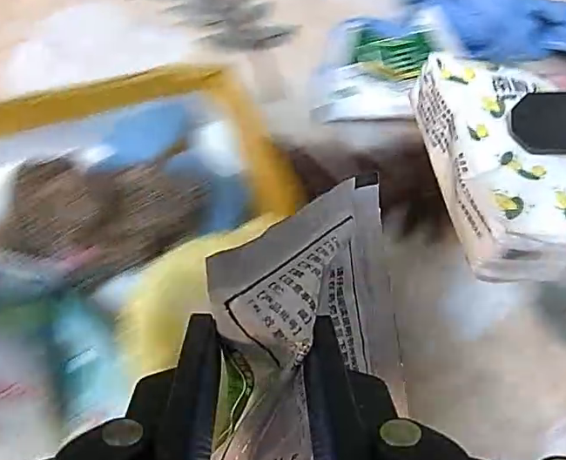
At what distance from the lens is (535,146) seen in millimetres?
144

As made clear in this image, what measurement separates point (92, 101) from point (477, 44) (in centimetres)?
22.0

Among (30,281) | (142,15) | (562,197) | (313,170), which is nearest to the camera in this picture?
(562,197)

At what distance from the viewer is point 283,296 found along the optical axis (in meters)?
0.131

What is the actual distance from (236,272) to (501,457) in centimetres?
17.2

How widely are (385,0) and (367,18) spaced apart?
0.038 metres

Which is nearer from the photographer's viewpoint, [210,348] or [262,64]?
[210,348]

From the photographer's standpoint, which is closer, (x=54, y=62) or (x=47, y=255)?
(x=47, y=255)

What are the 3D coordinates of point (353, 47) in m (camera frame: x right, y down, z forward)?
(0.040, -0.101, 0.285)

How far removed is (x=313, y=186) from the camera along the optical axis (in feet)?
0.863

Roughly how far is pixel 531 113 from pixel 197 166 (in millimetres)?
128

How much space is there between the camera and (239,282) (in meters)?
0.127

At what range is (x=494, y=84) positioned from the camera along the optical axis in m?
0.160

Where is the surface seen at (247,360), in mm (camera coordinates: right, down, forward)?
(-8, 32, 127)

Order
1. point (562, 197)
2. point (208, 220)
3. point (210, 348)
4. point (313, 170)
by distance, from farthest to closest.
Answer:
1. point (313, 170)
2. point (208, 220)
3. point (562, 197)
4. point (210, 348)

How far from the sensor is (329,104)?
0.286 m

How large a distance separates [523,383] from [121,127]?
0.222 m

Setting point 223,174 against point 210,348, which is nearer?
point 210,348

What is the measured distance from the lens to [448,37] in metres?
0.271

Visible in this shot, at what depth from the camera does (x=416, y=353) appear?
23.3 cm

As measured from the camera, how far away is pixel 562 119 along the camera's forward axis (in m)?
0.141

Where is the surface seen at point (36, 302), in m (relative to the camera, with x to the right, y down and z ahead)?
(-0.086, 0.027, 0.174)

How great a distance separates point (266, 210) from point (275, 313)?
0.088m
